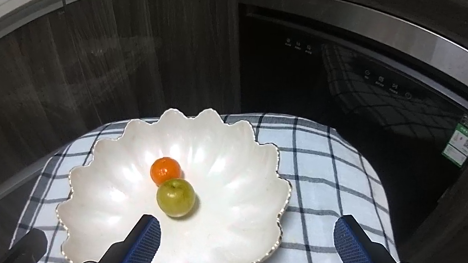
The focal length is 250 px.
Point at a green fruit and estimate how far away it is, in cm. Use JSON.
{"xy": [175, 195], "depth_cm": 27.5}
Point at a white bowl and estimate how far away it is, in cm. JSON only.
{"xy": [207, 255], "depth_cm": 26.2}
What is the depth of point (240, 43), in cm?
61.1
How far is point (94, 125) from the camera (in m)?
0.519
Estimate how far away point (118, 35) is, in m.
0.443
